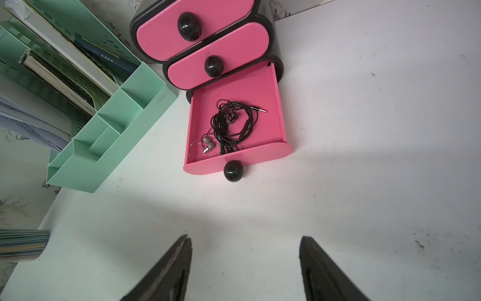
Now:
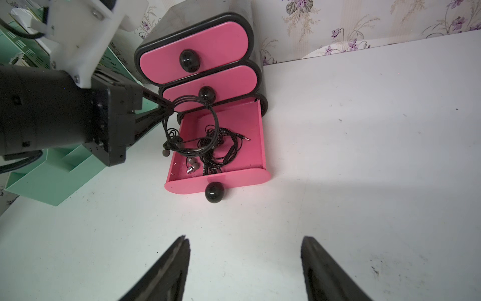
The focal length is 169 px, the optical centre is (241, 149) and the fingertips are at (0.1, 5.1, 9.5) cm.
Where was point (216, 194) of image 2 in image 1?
[235, 173]
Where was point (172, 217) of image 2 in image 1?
[195, 197]
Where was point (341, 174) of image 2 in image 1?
[376, 139]
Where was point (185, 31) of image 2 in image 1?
out of view
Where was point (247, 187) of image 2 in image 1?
[268, 162]
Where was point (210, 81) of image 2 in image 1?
[215, 49]
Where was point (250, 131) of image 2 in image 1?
[265, 101]
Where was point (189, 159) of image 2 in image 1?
[204, 139]
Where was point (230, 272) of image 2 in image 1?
[257, 248]
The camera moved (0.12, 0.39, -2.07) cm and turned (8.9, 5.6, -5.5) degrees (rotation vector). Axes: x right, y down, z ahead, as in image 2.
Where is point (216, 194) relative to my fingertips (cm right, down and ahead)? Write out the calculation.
In image 1: (235, 173)
Lens distortion: small
Without the rotation = (235, 173) rotated by (-8.9, -5.6, 5.5) degrees = (214, 199)
Shift in y = 199 - 194 = 5 px, too small to triangulate
Depth by eye ≈ 25.8 cm
Right of the camera ≈ -3.9 cm
Down from the camera ≈ 6.4 cm
From the fingertips = (right, down, depth) - fingertips = (-3.9, 6.4, 25.8) - (0.1, 5.1, 9.5) = (-4.0, 1.3, 16.3) cm
Between the fingers? no
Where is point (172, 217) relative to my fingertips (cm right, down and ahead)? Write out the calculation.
In image 1: (195, 197)
Lens distortion: small
Without the rotation = (195, 197) rotated by (-8.9, -5.6, 5.5) degrees = (167, 223)
Shift in y = 223 - 217 = 6 px, too small to triangulate
Depth by eye ≈ 29.1 cm
Right of the camera ≈ -11.9 cm
Down from the camera ≈ 10.9 cm
From the fingertips = (right, down, depth) - fingertips = (-11.9, 10.9, 29.1) - (0.1, 5.1, 9.5) = (-12.0, 5.8, 19.6) cm
Between the fingers? no
